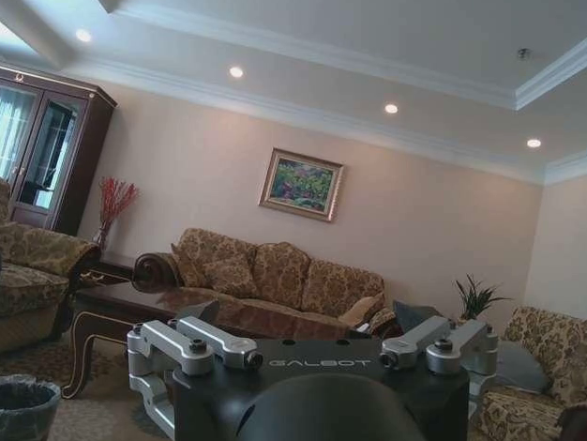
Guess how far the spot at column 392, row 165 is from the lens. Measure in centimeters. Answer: Maybe 402.7 centimeters.
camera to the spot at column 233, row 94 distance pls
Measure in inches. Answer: Depth: 158.7 inches.
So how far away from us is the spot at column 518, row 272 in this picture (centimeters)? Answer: About 394.2 centimeters from the camera.
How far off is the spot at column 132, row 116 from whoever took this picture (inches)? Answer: Somewhere near 157.6 inches.
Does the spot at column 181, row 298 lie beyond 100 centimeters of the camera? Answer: yes
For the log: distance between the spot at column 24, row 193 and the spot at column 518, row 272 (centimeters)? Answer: Straight line: 513.0 centimeters.
